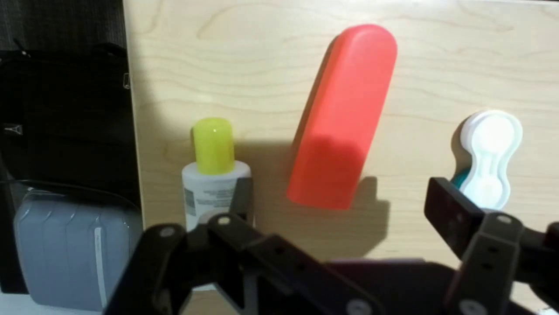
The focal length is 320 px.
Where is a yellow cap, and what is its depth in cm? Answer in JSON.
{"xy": [213, 144], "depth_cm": 18.0}
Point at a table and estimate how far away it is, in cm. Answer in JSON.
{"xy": [436, 65], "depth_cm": 19.1}
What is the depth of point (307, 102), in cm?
19.6
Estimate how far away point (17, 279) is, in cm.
101.6
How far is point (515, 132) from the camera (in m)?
0.191
